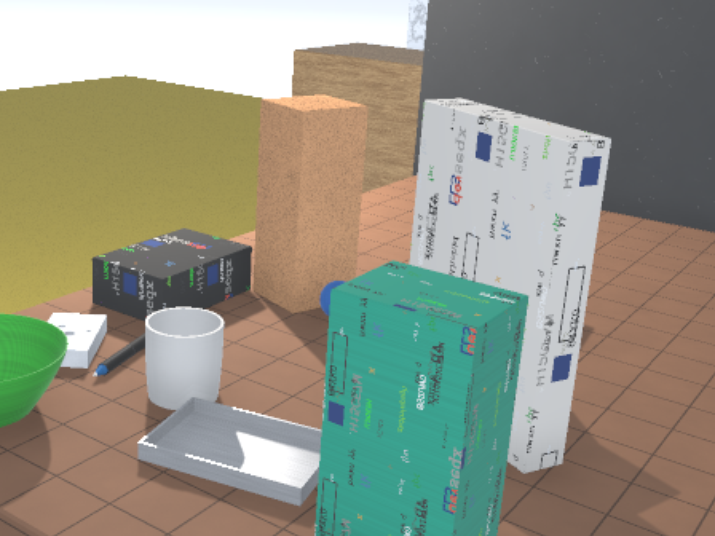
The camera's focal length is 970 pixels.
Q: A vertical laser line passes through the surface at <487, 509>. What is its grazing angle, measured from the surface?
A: 0°
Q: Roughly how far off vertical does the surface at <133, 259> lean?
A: 90°
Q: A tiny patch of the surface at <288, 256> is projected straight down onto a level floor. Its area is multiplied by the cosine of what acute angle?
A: 90°
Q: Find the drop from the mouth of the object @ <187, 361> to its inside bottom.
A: 6 centimeters
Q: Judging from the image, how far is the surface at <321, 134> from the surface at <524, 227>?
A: 30 centimeters
